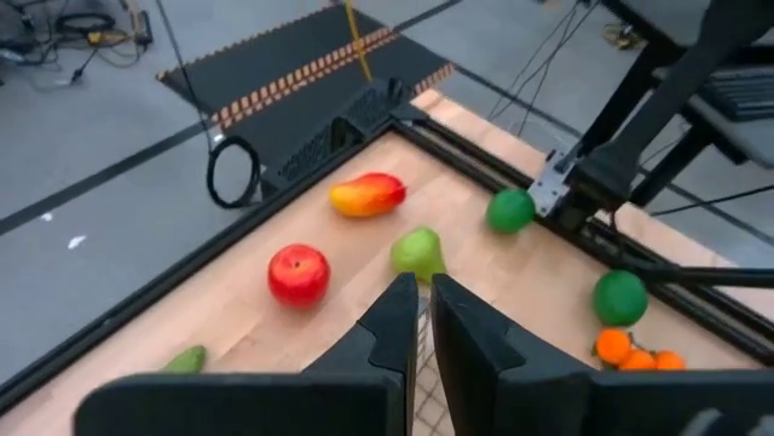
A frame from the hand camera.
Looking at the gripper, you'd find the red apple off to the left in this shot.
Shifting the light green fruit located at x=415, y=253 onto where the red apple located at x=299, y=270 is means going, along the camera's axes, 14.3 cm left, 1.6 cm down and 5.8 cm back.
